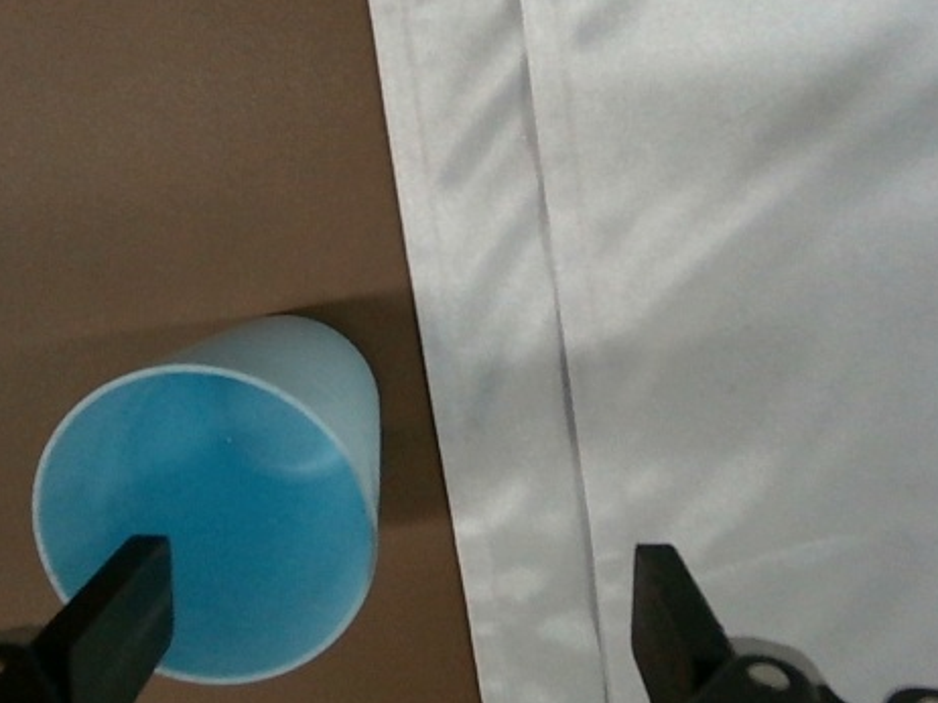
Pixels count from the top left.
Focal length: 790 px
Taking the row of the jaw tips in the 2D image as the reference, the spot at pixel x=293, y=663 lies below it.
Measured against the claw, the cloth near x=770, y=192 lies right.
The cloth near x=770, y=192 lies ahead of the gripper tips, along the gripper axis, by 0.075 m.
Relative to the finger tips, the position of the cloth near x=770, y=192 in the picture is higher.
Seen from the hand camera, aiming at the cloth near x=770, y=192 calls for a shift up.
